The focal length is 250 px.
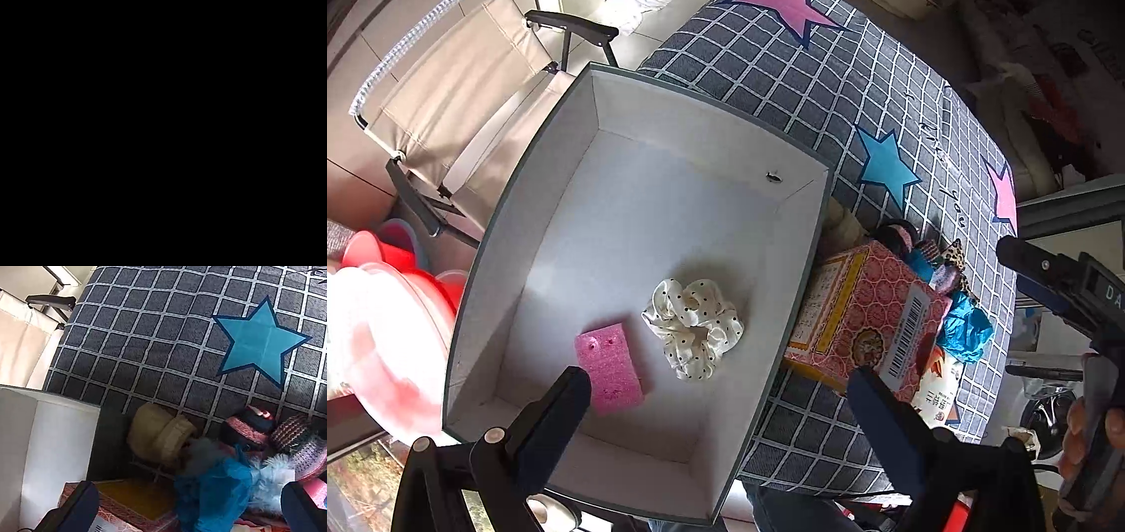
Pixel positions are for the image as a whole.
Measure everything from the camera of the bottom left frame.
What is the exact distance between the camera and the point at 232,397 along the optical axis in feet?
0.987

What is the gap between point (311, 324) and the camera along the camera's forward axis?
11.31 inches

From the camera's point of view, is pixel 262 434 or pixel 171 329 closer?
pixel 262 434

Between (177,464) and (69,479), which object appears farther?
(69,479)

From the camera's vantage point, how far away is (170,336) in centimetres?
34.9

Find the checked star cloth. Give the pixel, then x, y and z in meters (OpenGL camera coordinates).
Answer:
(268, 280), at (0.151, 0.181, -0.320)

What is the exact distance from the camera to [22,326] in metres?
0.749

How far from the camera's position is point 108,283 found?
1.341 ft

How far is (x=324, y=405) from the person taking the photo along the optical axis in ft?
0.849

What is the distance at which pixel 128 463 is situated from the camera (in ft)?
1.022

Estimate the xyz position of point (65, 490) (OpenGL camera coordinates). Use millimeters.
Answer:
(-79, -71, -178)

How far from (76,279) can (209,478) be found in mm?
1385

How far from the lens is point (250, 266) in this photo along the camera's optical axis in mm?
335

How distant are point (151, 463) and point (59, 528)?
241 mm

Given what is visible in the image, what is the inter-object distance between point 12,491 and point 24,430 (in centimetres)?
10.8

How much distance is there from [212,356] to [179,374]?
50mm

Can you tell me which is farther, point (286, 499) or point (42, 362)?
point (42, 362)

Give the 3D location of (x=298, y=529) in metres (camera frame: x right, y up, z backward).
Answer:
(0.055, -0.054, -0.081)
